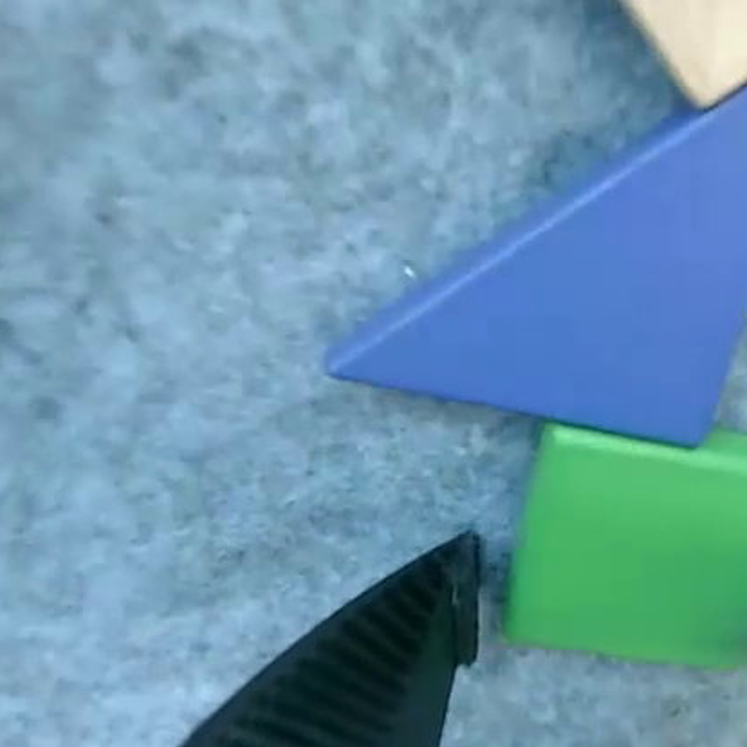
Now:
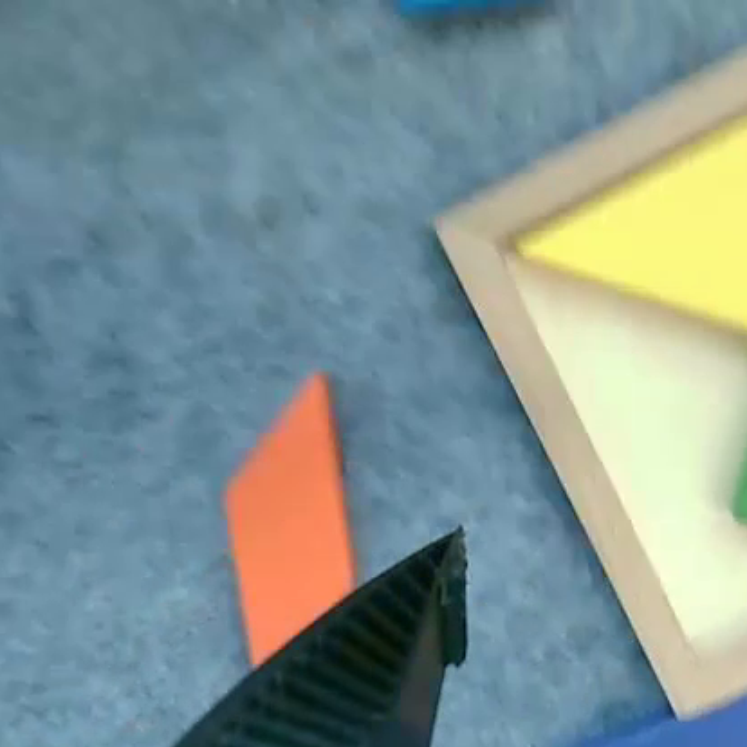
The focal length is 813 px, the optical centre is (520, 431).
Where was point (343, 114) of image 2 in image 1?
out of view
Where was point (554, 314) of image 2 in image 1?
out of view
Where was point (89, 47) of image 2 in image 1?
out of view
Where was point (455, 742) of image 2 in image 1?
[268, 319]
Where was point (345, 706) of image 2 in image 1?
on the gripper
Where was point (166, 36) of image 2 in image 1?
out of view
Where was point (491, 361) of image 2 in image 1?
out of view
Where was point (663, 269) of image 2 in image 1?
out of view
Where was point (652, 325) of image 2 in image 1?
out of view
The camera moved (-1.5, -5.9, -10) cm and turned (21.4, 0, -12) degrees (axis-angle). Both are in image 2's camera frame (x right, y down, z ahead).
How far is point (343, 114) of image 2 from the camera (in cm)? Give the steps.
Match in image 1: out of view, so can't triangulate
Depth ≈ 18.2 cm
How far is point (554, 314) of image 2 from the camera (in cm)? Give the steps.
Match in image 1: out of view, so can't triangulate
Depth ≈ 18.2 cm
